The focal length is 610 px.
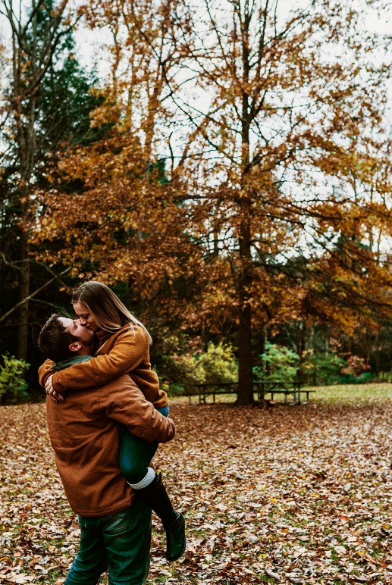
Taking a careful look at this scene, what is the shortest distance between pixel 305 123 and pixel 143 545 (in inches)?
489

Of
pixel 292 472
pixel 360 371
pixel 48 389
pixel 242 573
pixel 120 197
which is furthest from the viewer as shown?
pixel 360 371

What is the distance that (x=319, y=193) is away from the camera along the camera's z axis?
14.5 meters

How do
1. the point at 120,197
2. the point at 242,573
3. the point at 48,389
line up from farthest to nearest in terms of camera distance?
the point at 120,197
the point at 242,573
the point at 48,389

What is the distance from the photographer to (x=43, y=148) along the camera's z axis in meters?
21.7

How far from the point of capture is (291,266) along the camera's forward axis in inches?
618

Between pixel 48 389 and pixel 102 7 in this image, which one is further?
pixel 102 7

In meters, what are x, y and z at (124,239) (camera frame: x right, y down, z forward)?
(-2.06, -1.54, 17.51)

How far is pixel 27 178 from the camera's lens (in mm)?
20245

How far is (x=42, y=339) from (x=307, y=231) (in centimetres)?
1224

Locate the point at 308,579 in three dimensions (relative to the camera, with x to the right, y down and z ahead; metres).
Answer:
(0.86, 2.21, 4.65)

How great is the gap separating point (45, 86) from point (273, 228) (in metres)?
12.3

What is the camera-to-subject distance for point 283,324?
2870 cm

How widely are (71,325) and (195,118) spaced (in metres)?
12.7

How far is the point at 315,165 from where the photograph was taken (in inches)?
553

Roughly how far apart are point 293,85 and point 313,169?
6.36 feet

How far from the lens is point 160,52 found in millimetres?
14595

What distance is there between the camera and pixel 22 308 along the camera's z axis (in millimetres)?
20005

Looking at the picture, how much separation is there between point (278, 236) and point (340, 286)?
199cm

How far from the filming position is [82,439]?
3000 millimetres

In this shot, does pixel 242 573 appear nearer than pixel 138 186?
Yes

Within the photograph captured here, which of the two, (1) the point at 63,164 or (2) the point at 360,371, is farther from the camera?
(2) the point at 360,371

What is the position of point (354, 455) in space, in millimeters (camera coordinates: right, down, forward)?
(2402, 2469, 9235)
